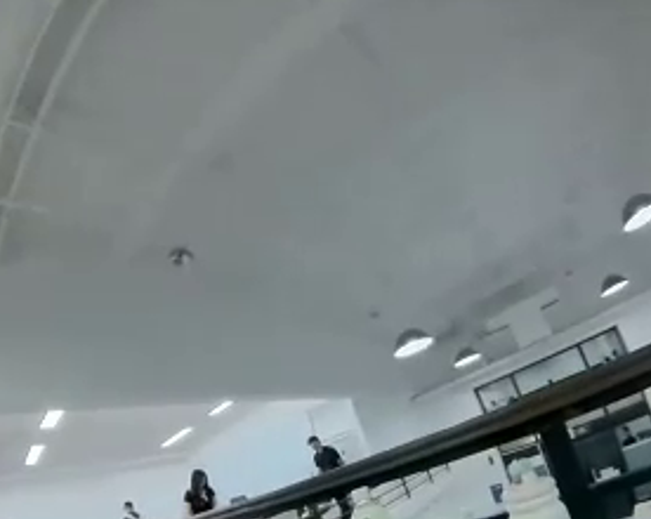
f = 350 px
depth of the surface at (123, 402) About 294.5 cm.
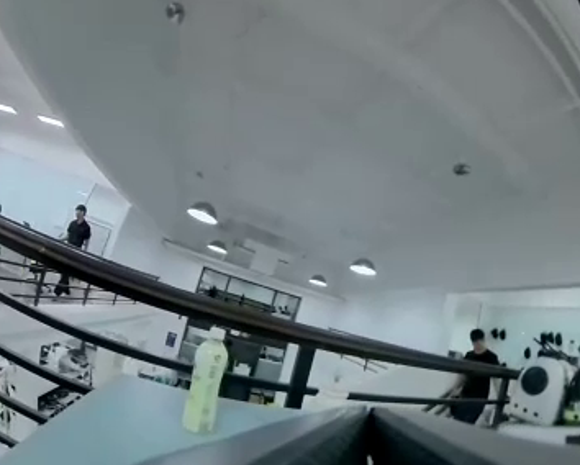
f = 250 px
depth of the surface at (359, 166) About 387.1 cm.
